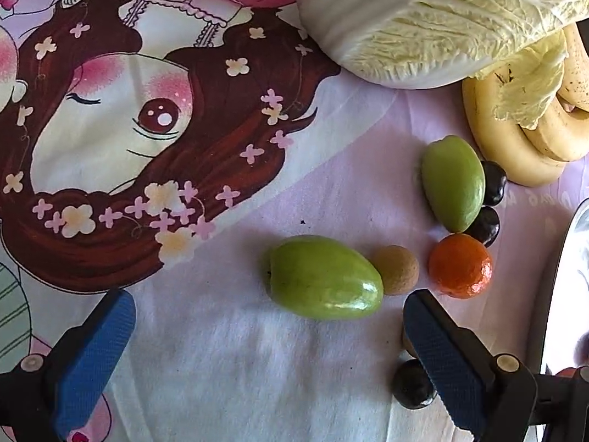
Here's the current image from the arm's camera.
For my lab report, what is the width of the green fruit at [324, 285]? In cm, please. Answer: Looks like 3.6 cm.
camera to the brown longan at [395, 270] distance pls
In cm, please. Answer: About 15.0 cm from the camera.
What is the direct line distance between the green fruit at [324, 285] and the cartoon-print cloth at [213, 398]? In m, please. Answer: 0.074 m
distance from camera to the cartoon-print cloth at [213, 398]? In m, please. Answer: Roughly 0.133 m.
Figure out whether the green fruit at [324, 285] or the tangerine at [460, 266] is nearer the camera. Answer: Looks like the green fruit.
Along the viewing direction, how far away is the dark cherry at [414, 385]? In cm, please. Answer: Somewhere near 14.3 cm.
